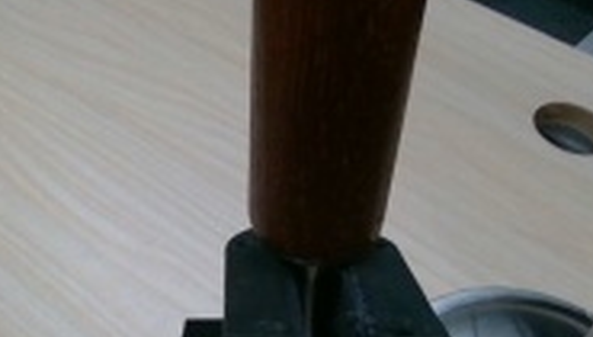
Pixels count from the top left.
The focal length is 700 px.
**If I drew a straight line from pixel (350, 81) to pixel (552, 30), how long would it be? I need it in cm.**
176 cm

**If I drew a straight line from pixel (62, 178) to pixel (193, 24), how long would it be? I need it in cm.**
17 cm

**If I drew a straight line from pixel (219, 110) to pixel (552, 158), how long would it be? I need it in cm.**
20 cm

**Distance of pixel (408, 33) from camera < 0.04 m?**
Nope

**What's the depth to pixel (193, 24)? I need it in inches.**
19 in

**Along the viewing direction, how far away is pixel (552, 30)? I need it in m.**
1.71 m

